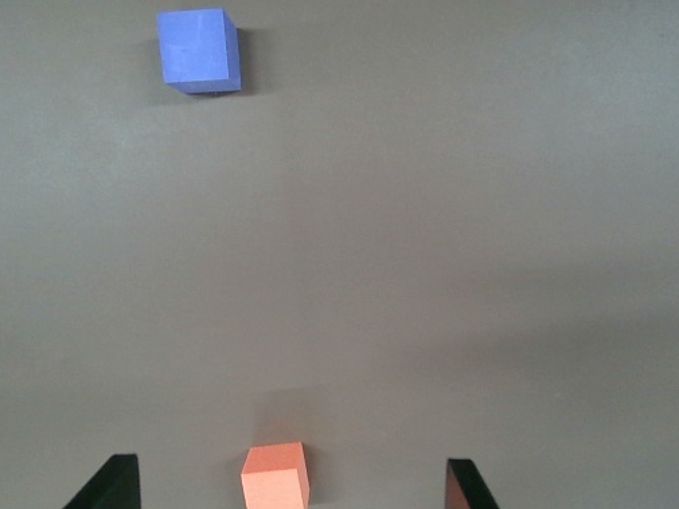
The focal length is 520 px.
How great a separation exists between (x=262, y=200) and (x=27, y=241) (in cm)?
25.9

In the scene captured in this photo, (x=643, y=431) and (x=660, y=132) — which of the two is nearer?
(x=660, y=132)

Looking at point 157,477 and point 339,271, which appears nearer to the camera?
point 339,271

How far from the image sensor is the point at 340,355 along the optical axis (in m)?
0.573

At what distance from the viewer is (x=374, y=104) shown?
0.533 meters

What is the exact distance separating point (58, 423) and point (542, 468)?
564 mm

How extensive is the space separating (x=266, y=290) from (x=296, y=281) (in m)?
0.034

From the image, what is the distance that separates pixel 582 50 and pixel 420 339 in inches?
13.23

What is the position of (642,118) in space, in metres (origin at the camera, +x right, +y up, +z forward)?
(0.307, 0.138, 0.536)

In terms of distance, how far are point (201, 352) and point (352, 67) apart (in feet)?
1.124

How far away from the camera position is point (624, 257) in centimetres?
55.7

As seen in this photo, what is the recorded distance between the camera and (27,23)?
520 mm

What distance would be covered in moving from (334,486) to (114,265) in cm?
35.5

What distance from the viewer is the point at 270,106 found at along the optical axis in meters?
0.533

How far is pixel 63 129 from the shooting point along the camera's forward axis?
0.535 meters

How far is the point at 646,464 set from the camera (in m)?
0.593

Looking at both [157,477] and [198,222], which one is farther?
[157,477]

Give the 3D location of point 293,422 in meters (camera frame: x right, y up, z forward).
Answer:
(-0.052, -0.192, 0.585)

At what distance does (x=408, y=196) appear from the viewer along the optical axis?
0.547 meters

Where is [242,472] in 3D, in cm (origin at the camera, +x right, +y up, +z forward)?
(-10.3, -23.2, 53.9)

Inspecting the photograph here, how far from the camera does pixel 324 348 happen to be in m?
0.571
